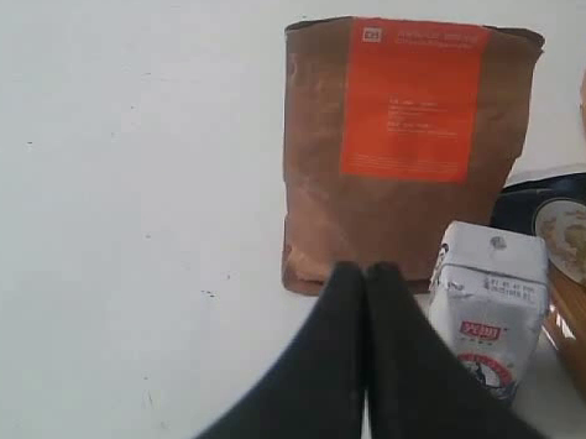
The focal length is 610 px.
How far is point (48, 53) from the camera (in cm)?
57.9
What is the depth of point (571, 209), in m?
0.392
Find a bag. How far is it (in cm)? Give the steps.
Position in the image: (406, 113)
Edges: (284, 154), (515, 157)
Size in the image = sqrt((515 - 284)^2 + (157 - 154)^2) = 231 px
True size ≈ 12.0 cm
Distance from the camera = focal length * true size / size in the image = 610 * 12.0 / 231 = 31.7 cm
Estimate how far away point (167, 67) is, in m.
0.569
